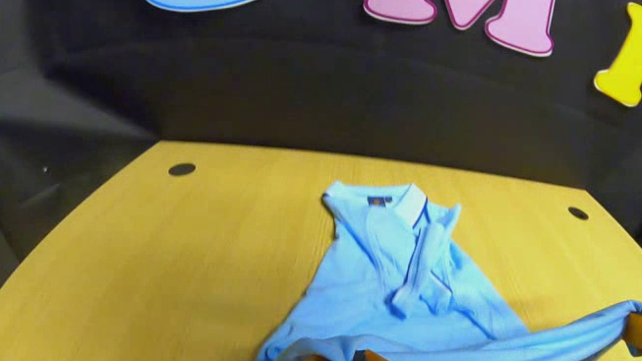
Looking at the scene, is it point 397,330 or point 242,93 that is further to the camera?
point 242,93

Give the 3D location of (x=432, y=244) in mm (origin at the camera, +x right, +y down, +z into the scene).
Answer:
(131, 84, 347)

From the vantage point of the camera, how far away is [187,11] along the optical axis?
0.427 metres

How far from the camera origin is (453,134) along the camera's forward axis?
0.562 meters

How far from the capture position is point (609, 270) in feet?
1.071

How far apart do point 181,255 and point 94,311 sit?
13.2 cm

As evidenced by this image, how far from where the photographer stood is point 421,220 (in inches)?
16.77

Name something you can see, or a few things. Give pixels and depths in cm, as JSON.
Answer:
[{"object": "wooden table", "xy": [134, 286], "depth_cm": 28.2}, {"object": "polo shirt", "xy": [409, 296], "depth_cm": 28.0}]

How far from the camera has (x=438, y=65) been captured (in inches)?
18.98

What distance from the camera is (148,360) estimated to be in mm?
206

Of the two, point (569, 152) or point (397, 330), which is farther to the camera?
point (569, 152)

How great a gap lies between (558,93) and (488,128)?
0.590 ft

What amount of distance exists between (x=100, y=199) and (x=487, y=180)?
28.28 inches

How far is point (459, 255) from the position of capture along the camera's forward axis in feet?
1.119

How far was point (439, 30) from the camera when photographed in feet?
1.444

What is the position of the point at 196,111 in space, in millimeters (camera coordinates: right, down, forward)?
(-247, -158, 576)

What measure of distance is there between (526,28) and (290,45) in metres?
0.410
